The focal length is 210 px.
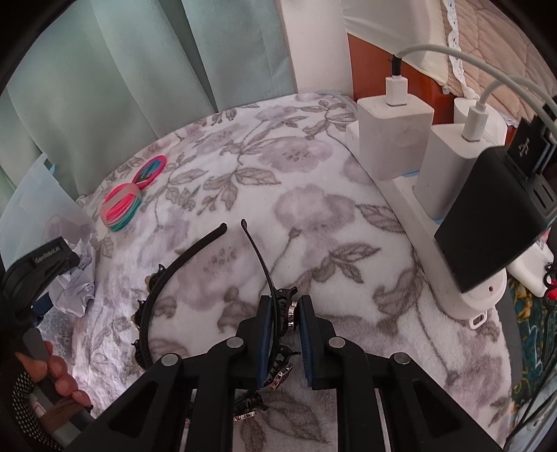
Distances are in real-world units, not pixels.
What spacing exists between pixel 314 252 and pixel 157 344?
13.8cm

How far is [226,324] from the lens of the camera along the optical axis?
0.427ft

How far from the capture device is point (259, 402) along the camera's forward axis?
0.324ft

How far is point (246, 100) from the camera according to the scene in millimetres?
280

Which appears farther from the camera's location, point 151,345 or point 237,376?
point 151,345

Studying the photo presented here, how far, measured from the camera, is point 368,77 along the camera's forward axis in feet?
0.59

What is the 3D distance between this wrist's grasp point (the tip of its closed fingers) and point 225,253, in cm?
6.1

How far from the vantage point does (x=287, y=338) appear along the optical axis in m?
0.12

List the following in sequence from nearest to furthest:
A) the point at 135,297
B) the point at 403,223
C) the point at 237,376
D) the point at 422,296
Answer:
the point at 237,376 < the point at 422,296 < the point at 403,223 < the point at 135,297

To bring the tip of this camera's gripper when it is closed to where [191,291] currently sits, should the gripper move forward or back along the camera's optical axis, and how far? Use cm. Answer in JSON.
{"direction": "forward", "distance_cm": 2.0}

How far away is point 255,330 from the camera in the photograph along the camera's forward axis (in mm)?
86

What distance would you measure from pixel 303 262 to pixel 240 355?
80 millimetres

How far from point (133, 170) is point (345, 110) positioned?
357 mm

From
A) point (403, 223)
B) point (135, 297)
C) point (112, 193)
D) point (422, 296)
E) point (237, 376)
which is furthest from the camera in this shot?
point (112, 193)

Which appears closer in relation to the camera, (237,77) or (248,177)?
(248,177)

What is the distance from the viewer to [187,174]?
23.2cm

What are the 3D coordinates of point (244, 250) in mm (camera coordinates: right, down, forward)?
(-28, 4, 156)

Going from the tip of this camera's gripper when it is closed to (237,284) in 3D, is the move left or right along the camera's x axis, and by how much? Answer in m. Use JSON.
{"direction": "left", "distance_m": 0.031}

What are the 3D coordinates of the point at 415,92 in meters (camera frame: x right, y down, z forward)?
(0.110, -0.125, 0.116)

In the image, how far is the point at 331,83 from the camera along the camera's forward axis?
0.27 meters

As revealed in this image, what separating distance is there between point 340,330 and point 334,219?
0.08 metres

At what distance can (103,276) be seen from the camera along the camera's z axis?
18.8 cm

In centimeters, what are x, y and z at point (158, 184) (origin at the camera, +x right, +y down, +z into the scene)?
(-16.2, -8.0, 24.1)

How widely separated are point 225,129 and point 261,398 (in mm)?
315

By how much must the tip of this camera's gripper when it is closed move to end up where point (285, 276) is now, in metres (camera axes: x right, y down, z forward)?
(0.002, -0.016, 0.009)

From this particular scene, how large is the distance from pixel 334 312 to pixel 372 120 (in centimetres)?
11.2

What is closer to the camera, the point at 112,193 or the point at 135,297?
the point at 135,297
